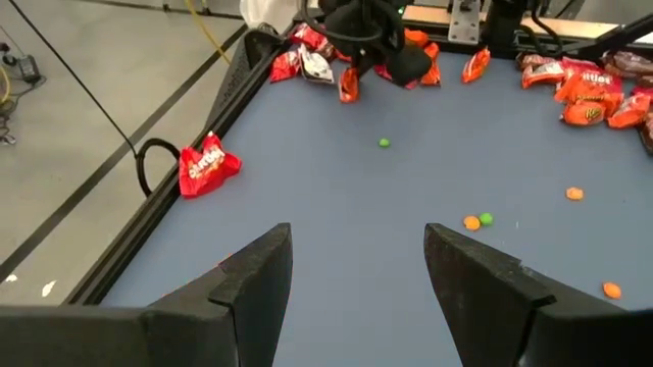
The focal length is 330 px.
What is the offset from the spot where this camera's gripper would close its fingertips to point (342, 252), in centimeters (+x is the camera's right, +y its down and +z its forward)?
(0.4, 5.0, 23.7)

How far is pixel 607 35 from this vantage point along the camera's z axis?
0.51m

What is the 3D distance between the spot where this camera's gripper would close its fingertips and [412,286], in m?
0.23

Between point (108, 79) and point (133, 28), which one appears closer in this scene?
point (108, 79)

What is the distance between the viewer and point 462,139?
17.58 inches

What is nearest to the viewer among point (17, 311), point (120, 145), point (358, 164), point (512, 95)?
point (17, 311)

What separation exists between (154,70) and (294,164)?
225.8 centimetres

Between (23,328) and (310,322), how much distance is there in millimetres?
288

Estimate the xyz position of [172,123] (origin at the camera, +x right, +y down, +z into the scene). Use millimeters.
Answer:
(-880, -354, 1855)

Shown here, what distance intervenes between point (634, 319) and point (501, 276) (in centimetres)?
2.8

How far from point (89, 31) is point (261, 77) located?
9.824ft

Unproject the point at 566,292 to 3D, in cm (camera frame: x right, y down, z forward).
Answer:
(4.5, 2.0, 6.3)

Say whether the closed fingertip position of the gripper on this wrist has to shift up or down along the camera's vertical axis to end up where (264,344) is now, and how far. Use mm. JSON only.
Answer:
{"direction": "down", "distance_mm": 18}

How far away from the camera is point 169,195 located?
391 mm

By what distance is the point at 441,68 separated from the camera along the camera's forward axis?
0.55 metres

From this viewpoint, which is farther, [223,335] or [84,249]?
[84,249]

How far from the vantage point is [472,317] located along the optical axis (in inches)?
3.02

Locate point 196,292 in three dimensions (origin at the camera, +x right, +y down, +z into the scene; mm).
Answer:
(-26, 20, 64)

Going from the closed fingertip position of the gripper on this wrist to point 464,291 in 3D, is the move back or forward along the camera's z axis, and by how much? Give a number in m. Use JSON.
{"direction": "back", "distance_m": 0.029}

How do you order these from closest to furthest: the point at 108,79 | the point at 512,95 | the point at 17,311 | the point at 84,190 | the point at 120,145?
the point at 17,311
the point at 512,95
the point at 84,190
the point at 120,145
the point at 108,79

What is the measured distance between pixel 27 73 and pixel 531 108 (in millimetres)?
2964

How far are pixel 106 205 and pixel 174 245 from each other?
1410 millimetres

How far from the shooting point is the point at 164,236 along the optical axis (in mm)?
368

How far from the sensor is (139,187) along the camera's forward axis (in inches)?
61.13

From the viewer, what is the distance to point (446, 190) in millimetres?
393

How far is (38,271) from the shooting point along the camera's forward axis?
129.2 cm

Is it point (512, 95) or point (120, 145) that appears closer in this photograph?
point (512, 95)
